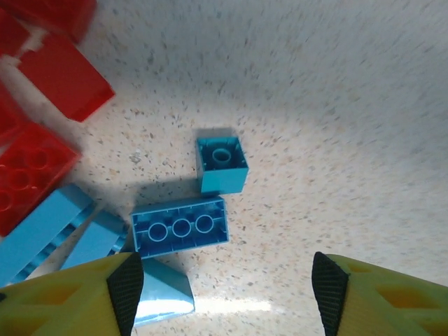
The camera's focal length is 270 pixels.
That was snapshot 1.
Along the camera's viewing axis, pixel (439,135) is 10.5 inches out.
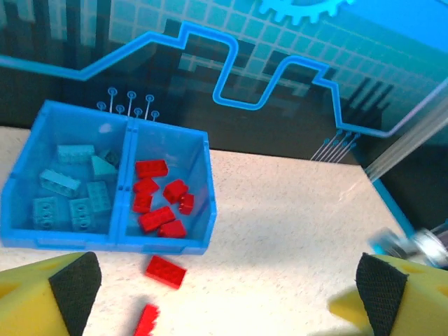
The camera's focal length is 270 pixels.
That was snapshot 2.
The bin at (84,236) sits 16.2 inches from the camera.
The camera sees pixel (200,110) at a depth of 24.7 inches.
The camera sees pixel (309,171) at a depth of 32.5 inches.
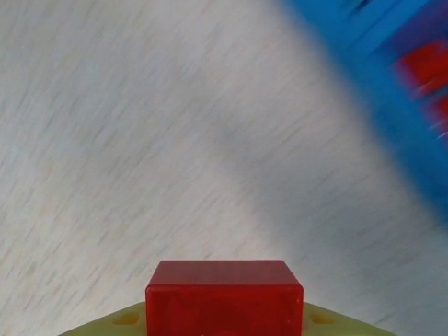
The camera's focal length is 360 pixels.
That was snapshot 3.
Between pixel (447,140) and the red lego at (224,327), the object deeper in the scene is pixel (447,140).
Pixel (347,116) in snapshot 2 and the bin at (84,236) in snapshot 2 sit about 27.1 inches from each other.
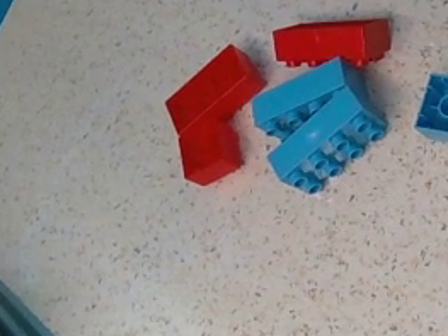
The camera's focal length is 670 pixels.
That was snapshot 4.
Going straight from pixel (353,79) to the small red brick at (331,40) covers 1.0 inches.
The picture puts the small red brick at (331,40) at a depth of 14.9 inches.
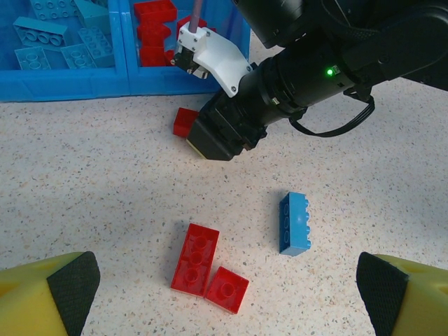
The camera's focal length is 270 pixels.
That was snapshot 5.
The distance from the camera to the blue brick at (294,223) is 11.4 inches.
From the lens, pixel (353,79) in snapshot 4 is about 14.9 inches away.
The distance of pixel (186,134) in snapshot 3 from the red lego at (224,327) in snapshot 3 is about 8.0 inches.
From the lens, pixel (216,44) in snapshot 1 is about 8.1 inches away.
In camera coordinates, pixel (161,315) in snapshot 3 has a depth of 2.8 inches.
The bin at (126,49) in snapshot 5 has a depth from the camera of 11.9 inches.
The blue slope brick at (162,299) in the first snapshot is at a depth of 6.9 inches.
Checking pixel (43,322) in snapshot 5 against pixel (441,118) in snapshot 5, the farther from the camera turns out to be pixel (441,118) in snapshot 5.
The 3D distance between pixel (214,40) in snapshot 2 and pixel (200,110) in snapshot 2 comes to 6.5 inches.
